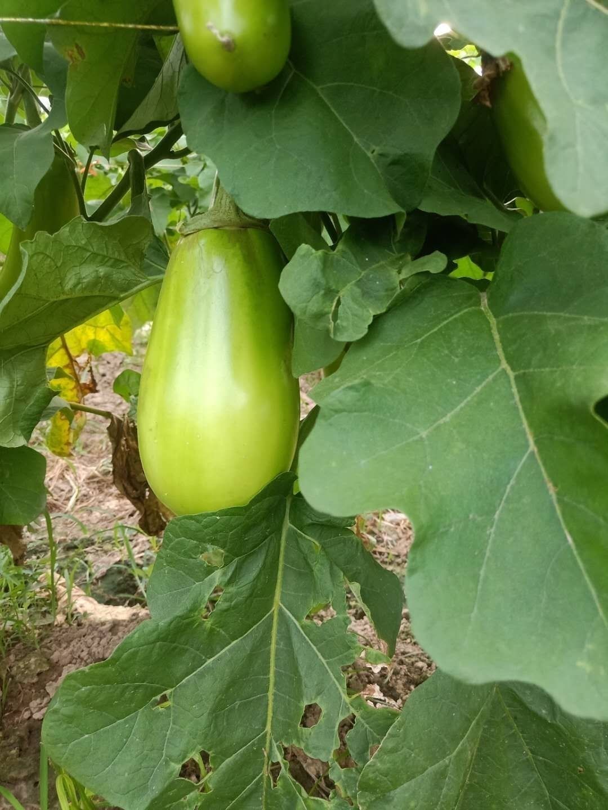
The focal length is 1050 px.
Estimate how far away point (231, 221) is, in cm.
58.0
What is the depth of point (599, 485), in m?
0.46
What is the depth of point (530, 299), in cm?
50.1
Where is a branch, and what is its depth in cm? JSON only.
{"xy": [147, 163], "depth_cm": 69.1}
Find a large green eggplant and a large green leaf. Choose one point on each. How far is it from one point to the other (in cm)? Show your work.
Large green eggplant: at (218, 373), depth: about 54.9 cm
Large green leaf: at (350, 280), depth: about 51.4 cm
Difference across the image: about 8.1 cm
Depth difference = 54.9 - 51.4 = 3.5 cm
Straight-line distance = sqrt(difference across the image^2 + depth difference^2) = sqrt(8.1^2 + 3.5^2) = 8.8 cm
